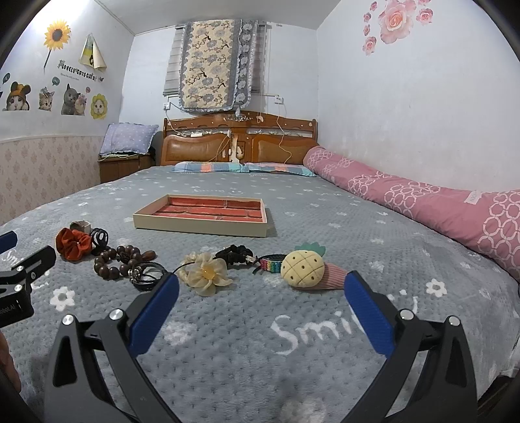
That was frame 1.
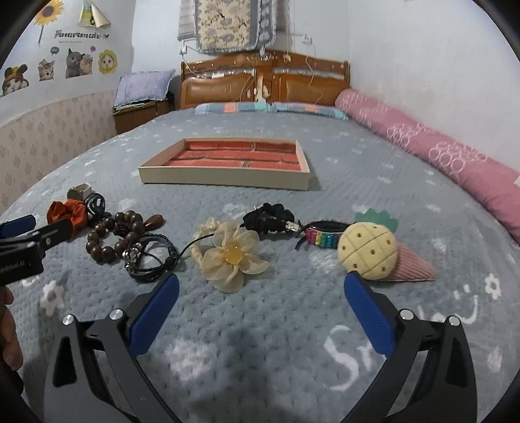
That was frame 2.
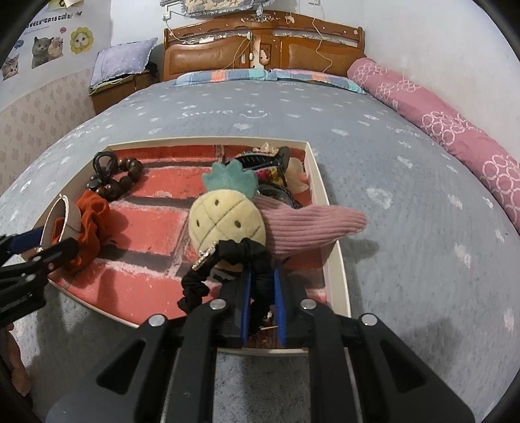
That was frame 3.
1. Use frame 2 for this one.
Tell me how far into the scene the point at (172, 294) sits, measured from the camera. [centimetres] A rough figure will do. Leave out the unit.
9
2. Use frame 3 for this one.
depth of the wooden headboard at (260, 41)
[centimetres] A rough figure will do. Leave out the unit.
118
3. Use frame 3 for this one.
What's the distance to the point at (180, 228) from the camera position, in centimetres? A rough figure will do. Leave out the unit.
18
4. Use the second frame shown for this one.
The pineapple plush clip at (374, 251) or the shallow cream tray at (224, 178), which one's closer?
pineapple plush clip
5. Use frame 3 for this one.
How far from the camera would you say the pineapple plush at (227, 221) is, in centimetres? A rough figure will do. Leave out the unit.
12
